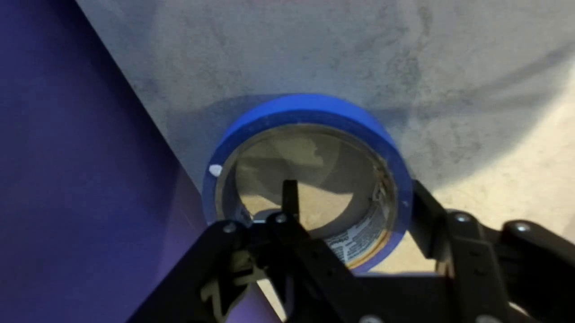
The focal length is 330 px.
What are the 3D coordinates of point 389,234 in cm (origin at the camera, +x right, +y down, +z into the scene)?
(4.6, 3.3, 15.1)

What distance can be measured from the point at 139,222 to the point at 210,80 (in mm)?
86

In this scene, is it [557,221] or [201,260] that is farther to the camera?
[557,221]

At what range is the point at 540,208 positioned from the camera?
0.547 ft

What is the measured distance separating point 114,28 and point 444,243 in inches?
5.97

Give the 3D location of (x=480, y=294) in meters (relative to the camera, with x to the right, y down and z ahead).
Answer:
(0.045, 0.031, 0.078)

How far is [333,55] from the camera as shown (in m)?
0.141

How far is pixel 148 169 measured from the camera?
16.6 centimetres

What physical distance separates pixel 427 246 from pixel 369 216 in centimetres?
4.0

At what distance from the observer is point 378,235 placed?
15.8 centimetres

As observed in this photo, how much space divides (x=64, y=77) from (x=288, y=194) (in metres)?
0.110

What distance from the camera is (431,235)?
0.132 m

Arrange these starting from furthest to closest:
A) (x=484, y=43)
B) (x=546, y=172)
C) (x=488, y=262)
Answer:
(x=546, y=172), (x=484, y=43), (x=488, y=262)

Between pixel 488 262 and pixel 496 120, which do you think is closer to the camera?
pixel 488 262

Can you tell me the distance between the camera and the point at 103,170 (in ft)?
0.527

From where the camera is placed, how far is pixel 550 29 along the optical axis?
0.427 feet

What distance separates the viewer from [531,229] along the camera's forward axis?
0.114m

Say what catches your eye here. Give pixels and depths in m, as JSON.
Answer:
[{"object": "blue masking tape", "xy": [310, 107], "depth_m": 0.125}]
